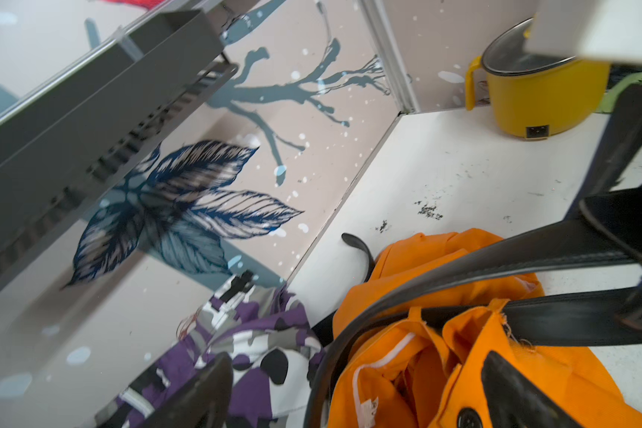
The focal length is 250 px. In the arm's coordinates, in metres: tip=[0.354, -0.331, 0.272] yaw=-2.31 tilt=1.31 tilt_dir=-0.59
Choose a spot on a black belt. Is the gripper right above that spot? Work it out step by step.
Black belt: at (503, 255)
Where the gripper would land: (443, 418)
Error right in the picture ≈ 0.064 m
Error up in the picture ≈ 0.040 m
Picture right, in the arm's axes = (cos(yaw), sin(yaw)) = (cos(-2.31), sin(-2.31)) = (-0.674, -0.739)
Picture up, in the arm's axes = (-sin(yaw), cos(yaw)) = (0.739, -0.674)
Move = error right · picture right + error up · picture up = 0.064 · (-0.674, -0.739) + 0.040 · (0.739, -0.674) = (-0.014, -0.074) m
Target = tip + move = (0.354, -0.331) + (-0.014, -0.074) = (0.340, -0.405) m
Length of the move = √((-0.014)² + (-0.074)²) = 0.075 m
Lined up (within 0.02 m)? 0.075 ≥ 0.02, so no
